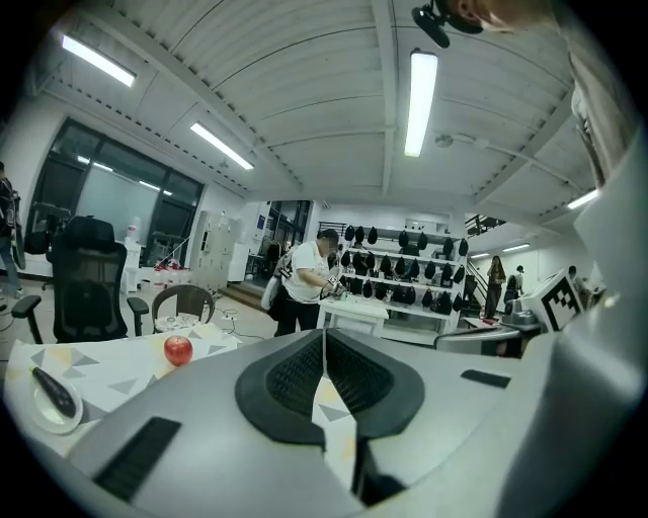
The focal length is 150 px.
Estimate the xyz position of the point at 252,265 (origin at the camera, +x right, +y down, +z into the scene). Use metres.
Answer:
(-2.345, 0.331, 4.888)

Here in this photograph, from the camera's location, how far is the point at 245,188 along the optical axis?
13.142ft

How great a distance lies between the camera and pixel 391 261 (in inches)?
92.74

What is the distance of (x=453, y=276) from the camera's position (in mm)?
2076

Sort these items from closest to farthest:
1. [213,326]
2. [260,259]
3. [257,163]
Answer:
[213,326]
[257,163]
[260,259]

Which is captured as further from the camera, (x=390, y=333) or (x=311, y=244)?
(x=390, y=333)

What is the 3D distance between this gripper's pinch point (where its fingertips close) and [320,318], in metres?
1.285

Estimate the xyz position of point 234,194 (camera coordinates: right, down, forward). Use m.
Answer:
(-2.507, -1.749, 3.852)

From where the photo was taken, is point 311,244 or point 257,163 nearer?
point 311,244

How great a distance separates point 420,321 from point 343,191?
334.6cm

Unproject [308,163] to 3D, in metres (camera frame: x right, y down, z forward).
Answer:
(-0.262, -1.751, 2.625)

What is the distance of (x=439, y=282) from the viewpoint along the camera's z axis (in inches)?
85.81

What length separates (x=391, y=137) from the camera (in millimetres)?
1478

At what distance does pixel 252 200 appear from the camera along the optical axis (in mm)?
4149

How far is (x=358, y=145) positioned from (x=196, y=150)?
3138mm

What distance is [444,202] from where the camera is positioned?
8.317 feet

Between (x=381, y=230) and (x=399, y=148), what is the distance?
130.7 centimetres

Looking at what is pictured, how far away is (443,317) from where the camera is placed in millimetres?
1970

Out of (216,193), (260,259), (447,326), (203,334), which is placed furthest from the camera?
(260,259)

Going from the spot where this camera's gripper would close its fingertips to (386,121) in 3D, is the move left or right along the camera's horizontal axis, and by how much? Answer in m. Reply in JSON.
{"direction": "right", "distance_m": 0.695}

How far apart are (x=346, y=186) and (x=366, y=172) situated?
68.0 cm

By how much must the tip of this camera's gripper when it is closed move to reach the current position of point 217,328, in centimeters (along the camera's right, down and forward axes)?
(-43.6, 24.3, 40.7)

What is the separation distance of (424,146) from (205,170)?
439.3 cm

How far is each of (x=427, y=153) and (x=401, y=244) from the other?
4.829 feet

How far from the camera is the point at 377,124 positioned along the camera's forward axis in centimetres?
152.1

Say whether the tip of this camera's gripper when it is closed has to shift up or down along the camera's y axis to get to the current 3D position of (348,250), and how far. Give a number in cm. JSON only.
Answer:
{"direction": "up", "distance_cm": 14.2}

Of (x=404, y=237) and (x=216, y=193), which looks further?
(x=216, y=193)
